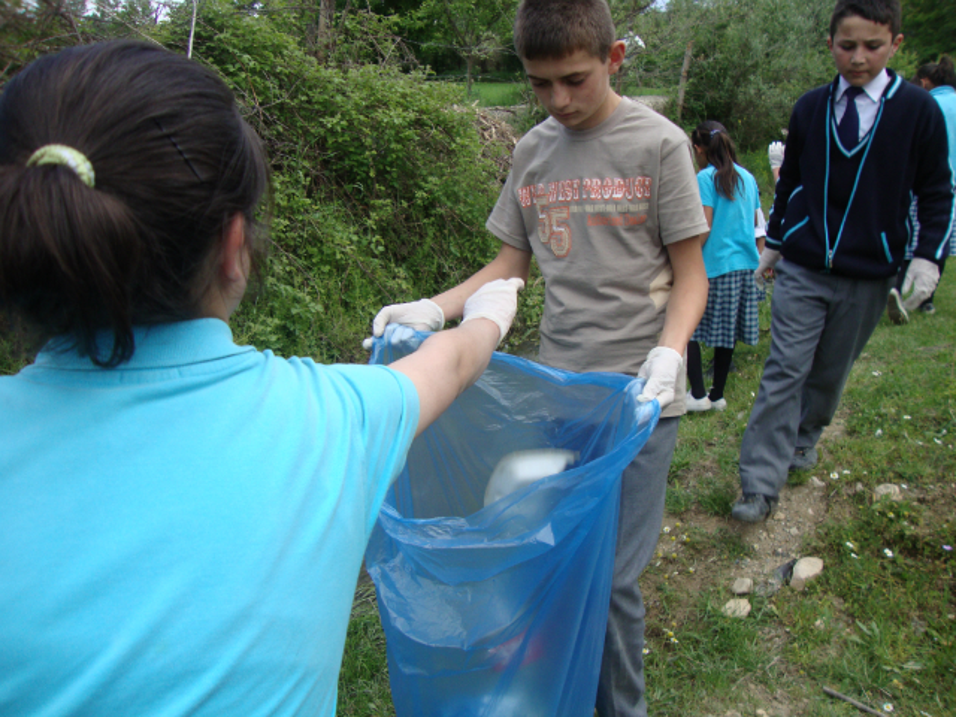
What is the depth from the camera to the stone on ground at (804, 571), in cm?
244.7
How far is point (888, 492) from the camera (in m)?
2.727
